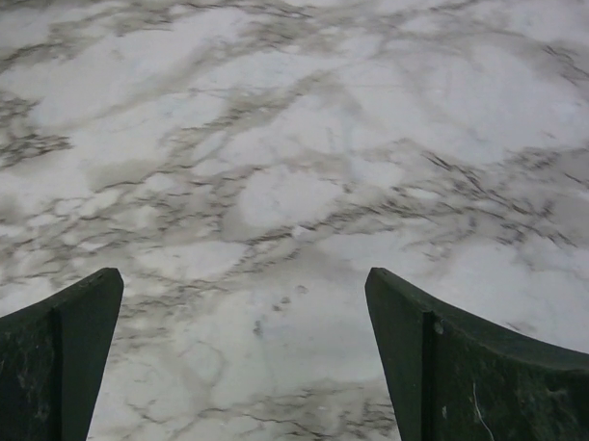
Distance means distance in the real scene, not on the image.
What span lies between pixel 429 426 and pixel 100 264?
0.810 feet

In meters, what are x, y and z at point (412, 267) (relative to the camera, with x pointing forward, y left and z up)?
(0.255, -0.069, -0.028)

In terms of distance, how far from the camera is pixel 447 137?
27.3 centimetres

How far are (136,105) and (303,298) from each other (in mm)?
193

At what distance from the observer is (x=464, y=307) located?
246 millimetres

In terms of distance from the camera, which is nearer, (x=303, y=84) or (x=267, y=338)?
(x=267, y=338)

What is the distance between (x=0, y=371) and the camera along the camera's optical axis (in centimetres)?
7.5

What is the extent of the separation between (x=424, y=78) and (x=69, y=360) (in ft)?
0.88

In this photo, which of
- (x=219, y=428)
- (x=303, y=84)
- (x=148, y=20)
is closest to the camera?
(x=219, y=428)

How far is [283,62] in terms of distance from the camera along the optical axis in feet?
0.99

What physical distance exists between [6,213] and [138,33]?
6.94 inches

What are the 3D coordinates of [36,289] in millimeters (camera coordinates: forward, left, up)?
(282, 185, -49)

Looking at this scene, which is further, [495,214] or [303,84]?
[303,84]

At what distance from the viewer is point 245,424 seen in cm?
24.3

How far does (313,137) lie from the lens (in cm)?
28.5

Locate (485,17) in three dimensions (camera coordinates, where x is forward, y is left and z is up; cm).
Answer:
(29.1, -12.8, 13.7)

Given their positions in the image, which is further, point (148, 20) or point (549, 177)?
point (148, 20)

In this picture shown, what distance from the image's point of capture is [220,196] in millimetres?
283

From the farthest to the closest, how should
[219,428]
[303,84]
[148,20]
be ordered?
1. [148,20]
2. [303,84]
3. [219,428]

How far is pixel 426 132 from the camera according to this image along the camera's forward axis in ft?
0.90

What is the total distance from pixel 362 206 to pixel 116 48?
23.6 cm

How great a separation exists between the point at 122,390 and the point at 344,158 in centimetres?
20.7

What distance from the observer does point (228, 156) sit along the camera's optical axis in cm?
29.0
